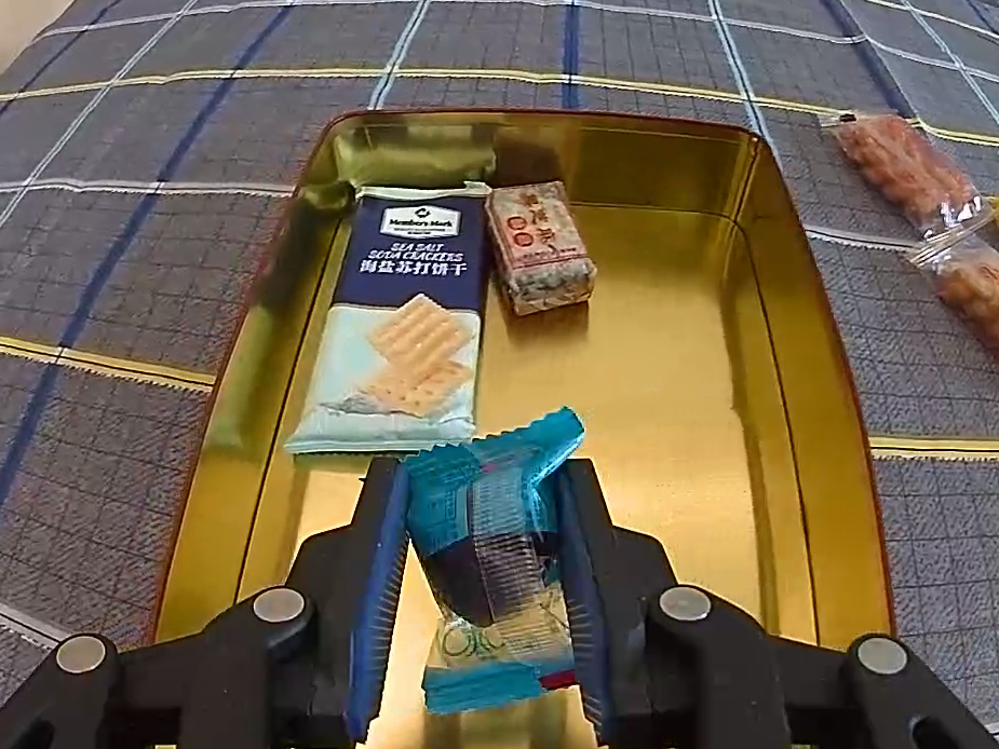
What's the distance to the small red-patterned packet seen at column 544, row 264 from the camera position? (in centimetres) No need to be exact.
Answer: 23
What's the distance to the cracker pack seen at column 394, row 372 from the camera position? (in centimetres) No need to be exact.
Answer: 21
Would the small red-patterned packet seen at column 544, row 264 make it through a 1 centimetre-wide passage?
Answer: no
